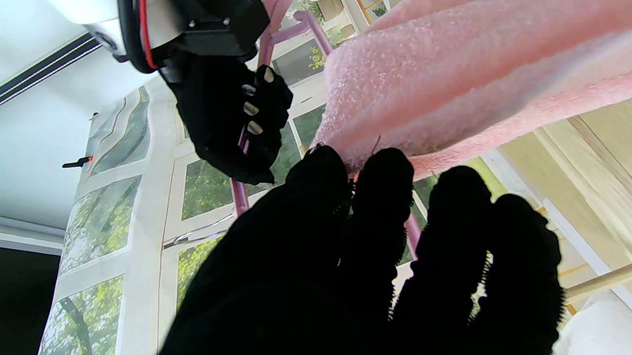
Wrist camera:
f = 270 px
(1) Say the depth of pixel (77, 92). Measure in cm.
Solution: About 105.5 centimetres
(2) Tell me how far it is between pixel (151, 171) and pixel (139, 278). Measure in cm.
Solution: About 33.7 centimetres
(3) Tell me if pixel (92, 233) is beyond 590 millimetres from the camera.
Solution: Yes
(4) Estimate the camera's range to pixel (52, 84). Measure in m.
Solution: About 1.015 metres
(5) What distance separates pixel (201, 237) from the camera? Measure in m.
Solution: About 0.702 metres
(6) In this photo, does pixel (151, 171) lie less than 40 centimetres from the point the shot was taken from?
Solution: No
